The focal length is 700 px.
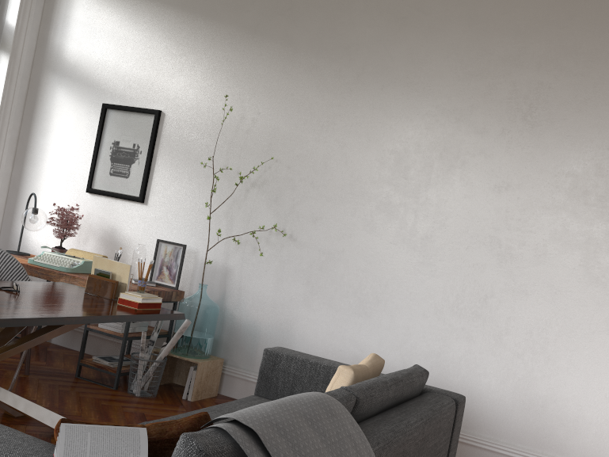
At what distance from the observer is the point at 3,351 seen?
3723mm

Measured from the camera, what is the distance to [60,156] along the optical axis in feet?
21.7

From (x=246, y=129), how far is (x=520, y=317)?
263cm

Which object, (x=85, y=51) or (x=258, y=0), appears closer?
(x=258, y=0)

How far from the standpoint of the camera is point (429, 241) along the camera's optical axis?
16.5ft

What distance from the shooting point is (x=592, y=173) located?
460 cm

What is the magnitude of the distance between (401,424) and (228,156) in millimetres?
3376

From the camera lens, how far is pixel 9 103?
21.9ft

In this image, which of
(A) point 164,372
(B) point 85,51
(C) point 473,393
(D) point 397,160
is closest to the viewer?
(C) point 473,393

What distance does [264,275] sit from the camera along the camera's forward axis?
5592 millimetres

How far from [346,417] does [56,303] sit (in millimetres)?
2007

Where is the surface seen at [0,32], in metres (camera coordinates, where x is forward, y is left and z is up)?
(6.75, 2.83, 1.83)

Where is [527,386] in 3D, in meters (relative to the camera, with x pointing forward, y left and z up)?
(4.65, -1.50, -1.06)

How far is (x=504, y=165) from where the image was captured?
15.9ft

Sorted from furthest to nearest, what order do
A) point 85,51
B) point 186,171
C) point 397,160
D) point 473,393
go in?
point 85,51
point 186,171
point 397,160
point 473,393

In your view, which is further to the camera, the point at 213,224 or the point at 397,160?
the point at 213,224

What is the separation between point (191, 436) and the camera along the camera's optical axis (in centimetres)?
187

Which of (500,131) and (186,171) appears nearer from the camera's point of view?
(500,131)

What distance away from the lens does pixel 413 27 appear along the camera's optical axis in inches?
206

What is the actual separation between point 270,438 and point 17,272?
358cm

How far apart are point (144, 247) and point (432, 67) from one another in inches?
106

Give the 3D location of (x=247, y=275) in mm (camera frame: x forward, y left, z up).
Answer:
(5653, 454, -375)

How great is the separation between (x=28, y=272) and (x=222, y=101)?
6.73 feet
